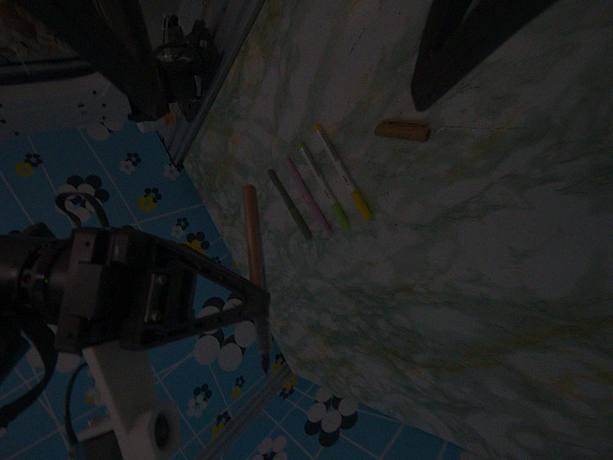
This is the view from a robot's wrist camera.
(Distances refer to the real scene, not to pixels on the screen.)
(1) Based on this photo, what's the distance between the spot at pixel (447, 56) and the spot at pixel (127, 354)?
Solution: 0.221 m.
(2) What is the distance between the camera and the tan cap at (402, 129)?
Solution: 0.288 m.
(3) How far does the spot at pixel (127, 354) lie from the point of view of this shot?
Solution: 0.162 m.
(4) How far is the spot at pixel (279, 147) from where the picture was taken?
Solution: 0.438 m.
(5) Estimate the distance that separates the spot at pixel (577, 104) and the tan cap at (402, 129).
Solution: 0.124 m.
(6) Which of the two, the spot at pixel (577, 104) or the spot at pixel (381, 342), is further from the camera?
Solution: The spot at pixel (381, 342).
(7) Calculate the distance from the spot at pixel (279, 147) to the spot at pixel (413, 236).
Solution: 0.249 m.
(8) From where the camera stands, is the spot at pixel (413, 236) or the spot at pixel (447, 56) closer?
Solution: The spot at pixel (447, 56).
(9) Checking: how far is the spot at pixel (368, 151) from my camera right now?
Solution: 0.335 m.
